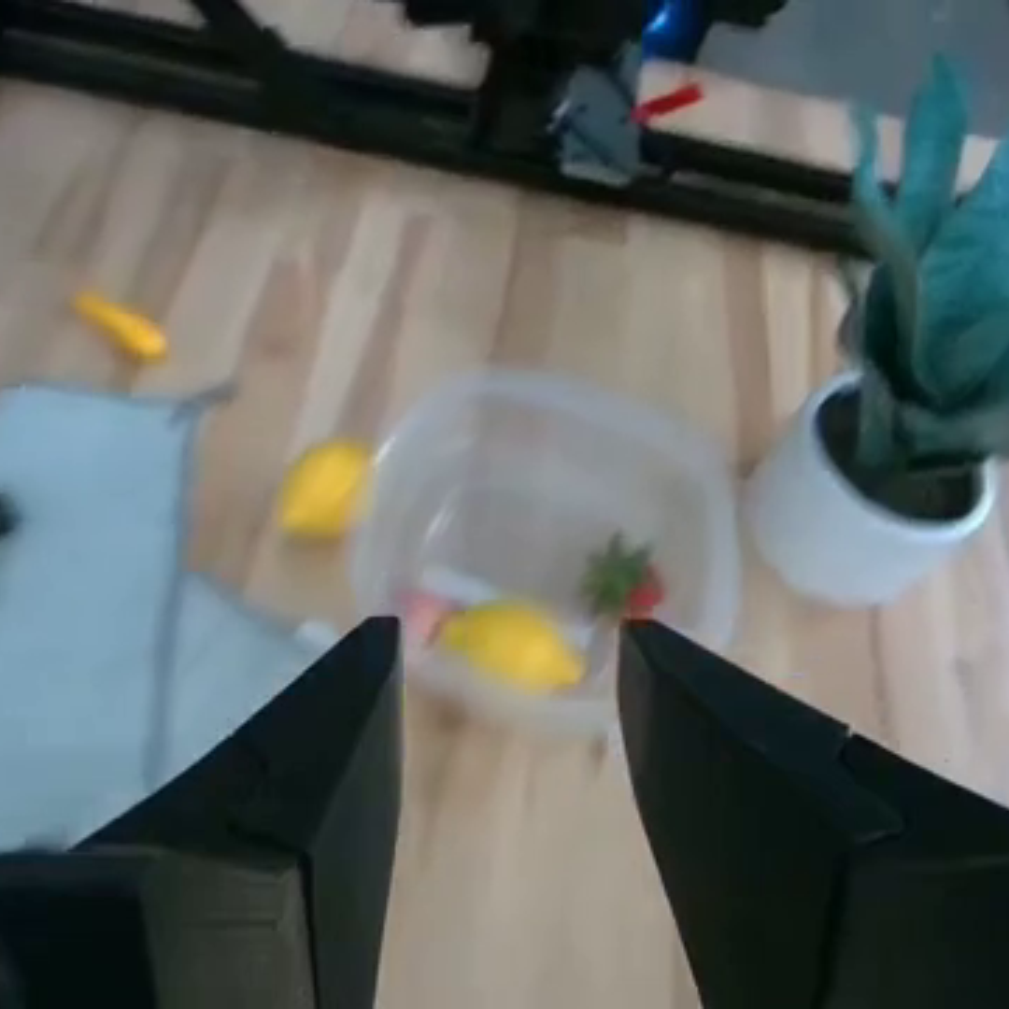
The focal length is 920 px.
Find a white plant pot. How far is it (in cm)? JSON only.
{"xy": [847, 550], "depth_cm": 42.7}
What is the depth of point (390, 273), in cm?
54.6
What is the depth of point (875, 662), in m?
0.449
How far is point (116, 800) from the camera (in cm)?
35.7
